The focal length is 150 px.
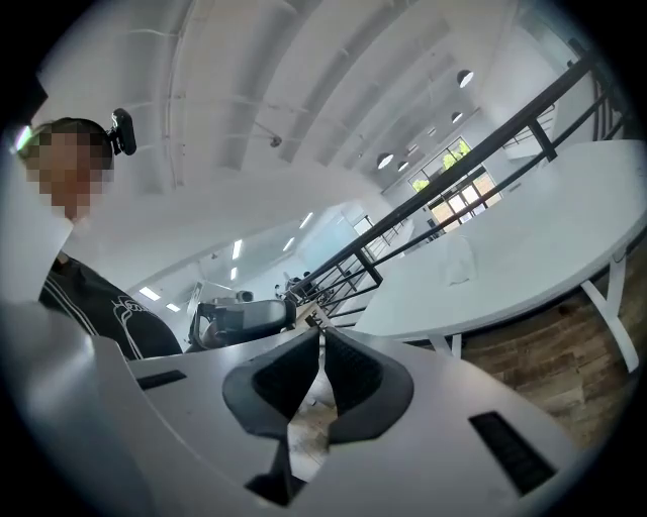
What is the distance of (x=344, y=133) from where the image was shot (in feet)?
12.850

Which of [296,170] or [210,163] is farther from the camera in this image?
[296,170]

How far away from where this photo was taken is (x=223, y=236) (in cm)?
231.7

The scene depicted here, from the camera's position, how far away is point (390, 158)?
142.40 inches

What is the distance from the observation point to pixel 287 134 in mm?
3006

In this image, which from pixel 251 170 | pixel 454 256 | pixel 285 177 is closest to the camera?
pixel 454 256

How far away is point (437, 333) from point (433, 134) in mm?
7628

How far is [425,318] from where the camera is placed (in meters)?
0.344

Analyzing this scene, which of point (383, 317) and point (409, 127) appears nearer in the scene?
point (383, 317)

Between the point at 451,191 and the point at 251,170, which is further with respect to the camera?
the point at 451,191

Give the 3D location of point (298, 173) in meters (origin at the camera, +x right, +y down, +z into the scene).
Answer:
(-0.702, -2.324, 3.998)

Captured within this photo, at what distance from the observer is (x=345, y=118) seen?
340.5cm

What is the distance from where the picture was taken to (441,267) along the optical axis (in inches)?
19.43

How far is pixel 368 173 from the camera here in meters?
6.628

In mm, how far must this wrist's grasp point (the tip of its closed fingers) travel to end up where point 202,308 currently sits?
193

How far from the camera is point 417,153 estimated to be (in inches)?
206.30

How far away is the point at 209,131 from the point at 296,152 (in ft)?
7.719

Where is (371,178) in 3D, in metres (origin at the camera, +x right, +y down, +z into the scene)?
(2.319, -3.730, 6.771)

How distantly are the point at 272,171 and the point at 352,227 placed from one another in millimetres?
3972

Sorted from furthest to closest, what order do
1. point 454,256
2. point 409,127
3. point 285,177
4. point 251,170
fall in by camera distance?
1. point 409,127
2. point 285,177
3. point 251,170
4. point 454,256

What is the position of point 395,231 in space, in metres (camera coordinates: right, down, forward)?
(3.088, -1.003, 6.148)

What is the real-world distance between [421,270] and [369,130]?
5.620 metres

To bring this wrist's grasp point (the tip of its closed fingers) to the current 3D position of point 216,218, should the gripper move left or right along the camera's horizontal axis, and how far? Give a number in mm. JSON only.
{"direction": "left", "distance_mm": 1867}

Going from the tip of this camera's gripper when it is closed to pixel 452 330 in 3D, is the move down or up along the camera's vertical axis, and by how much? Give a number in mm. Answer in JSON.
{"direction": "down", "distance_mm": 112}

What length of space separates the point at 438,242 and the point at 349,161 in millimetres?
5803

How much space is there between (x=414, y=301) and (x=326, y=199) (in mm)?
4410

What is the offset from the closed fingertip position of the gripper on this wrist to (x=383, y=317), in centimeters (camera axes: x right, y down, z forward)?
(21.5, 16.4, 38.2)
